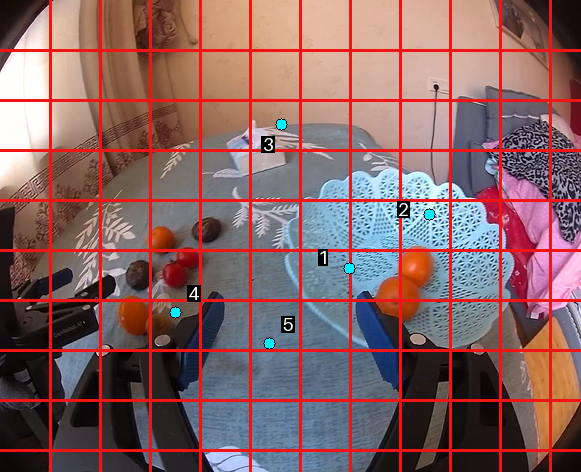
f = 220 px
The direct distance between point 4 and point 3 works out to 1136 mm.
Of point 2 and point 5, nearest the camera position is point 5.
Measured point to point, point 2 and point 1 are 122 mm apart.
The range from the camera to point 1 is 225 mm.
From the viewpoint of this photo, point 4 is 207 mm away.
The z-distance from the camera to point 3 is 1102 mm.
